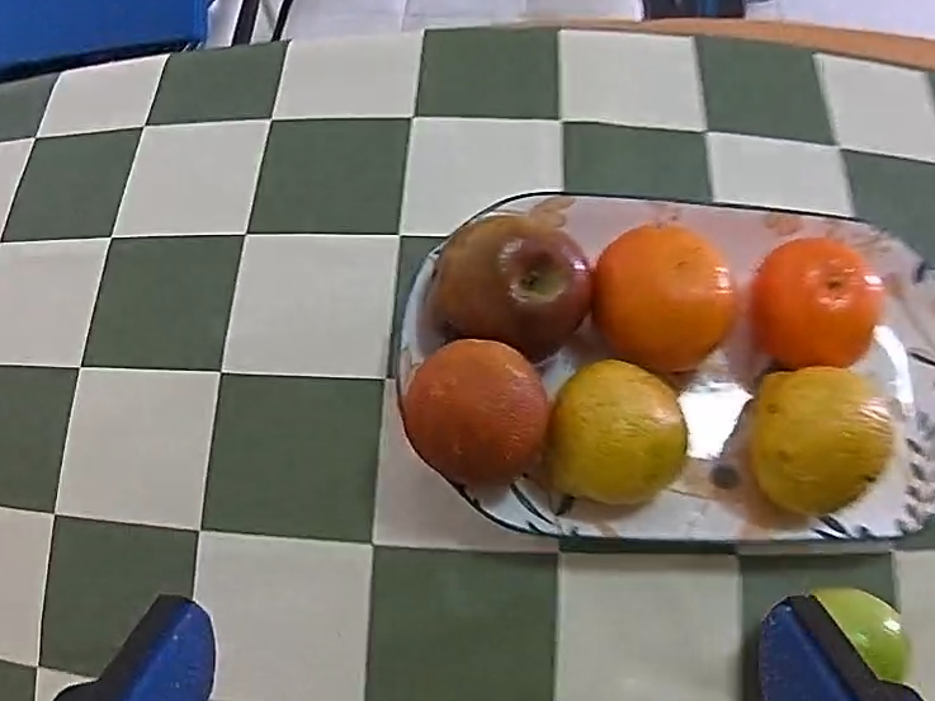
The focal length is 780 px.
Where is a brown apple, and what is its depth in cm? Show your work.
Location: (509, 277)
Opposite edges: (439, 258), (588, 307)
Apparent size = √((588 − 439)² + (307 − 258)²) = 157 px
Actual size ≈ 6.2 cm
Depth = focal length × actual size / apparent size = 780 × 6.2 / 157 = 30.8 cm
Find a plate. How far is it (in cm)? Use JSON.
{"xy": [924, 363], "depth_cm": 33.9}
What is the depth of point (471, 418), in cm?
27.5
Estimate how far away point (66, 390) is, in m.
0.355
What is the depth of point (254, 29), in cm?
84.1
